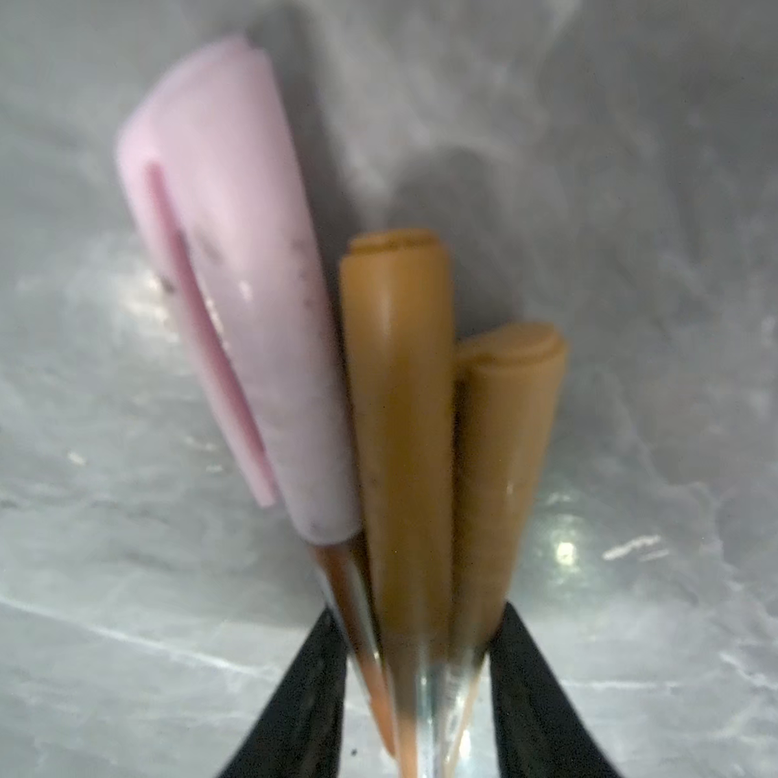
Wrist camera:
What's the straight-line gap from fingertip to the tan pen @ column 411, row 622 in inches?
=> Approximately 1.1 inches.
